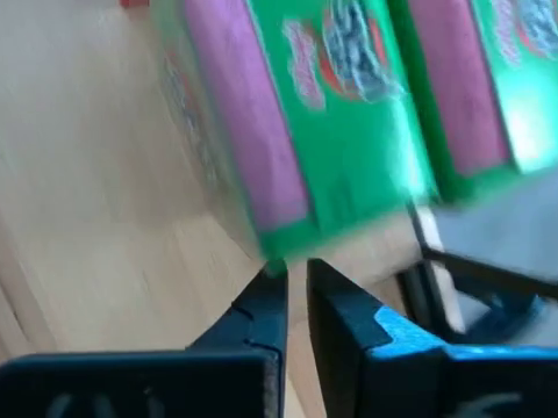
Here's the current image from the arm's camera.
Q1. closer one? the green box located at [284, 129] / the spot at [137, 267]
A1. the green box located at [284, 129]

Q2. Give the depth of the spot at [421, 281] relative to the camera. (Unit: mm) A rough figure will do.
A2. 259 mm

Q3. i need the depth for the spot at [223, 272]
(Unit: mm) A rough figure will do.
A3. 192 mm

